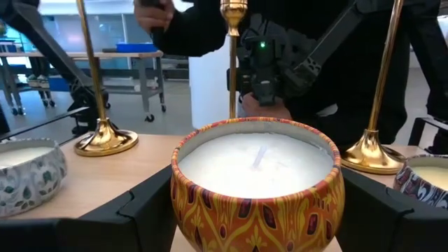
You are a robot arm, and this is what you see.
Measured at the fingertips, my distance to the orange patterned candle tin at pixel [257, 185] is 0.033 m.
